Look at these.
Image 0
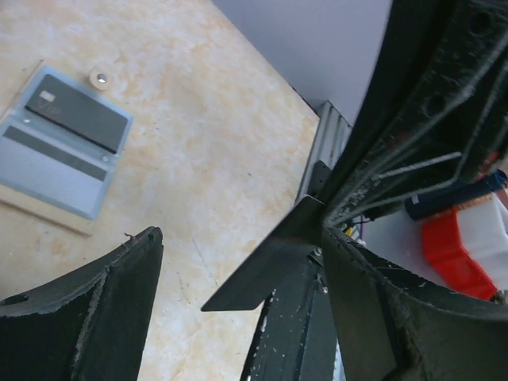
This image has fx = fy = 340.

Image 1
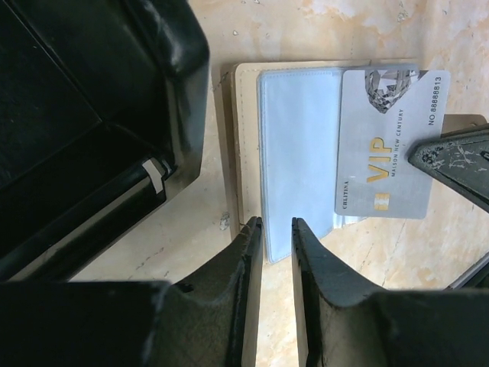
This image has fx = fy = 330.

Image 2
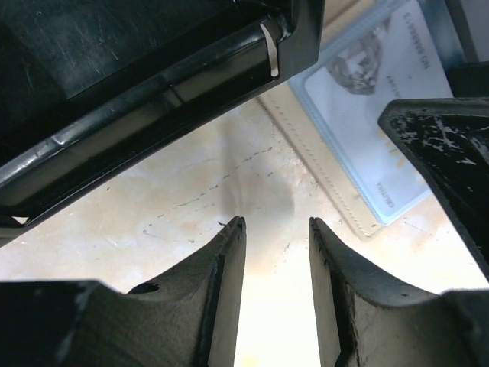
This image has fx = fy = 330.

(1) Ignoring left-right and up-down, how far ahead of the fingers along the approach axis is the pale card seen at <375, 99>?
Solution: Around 4 centimetres
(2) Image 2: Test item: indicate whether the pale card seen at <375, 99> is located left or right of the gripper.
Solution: Right
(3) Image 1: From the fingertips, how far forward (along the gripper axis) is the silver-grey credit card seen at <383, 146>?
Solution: Around 5 centimetres
